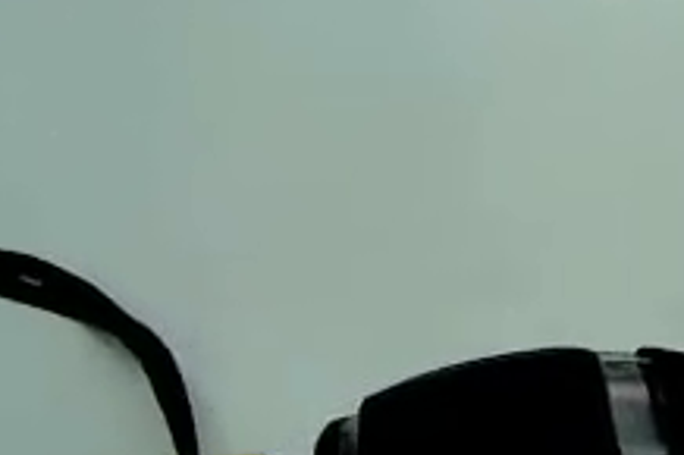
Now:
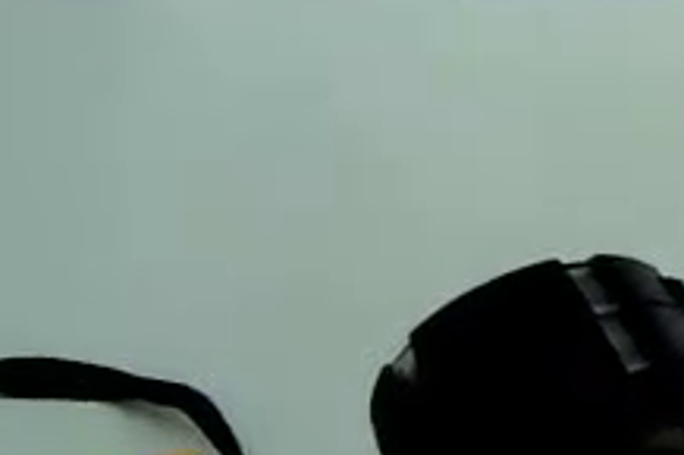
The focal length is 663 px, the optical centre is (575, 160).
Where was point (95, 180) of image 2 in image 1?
[143, 53]
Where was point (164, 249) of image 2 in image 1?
[191, 147]
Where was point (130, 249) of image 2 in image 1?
[155, 140]
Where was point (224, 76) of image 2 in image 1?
out of view
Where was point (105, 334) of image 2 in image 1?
[103, 235]
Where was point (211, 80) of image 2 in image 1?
out of view
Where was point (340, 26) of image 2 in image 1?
out of view
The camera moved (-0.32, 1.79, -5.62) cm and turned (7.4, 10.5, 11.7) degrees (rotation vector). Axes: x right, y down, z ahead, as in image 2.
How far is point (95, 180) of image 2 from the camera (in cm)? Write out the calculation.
Match in image 1: (143, 53)
Lens distortion: too large to triangulate
Depth ≈ 28.3 cm
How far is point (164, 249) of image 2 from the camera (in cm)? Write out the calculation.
Match in image 1: (191, 147)
Lens distortion: too large to triangulate
Depth ≈ 25.3 cm
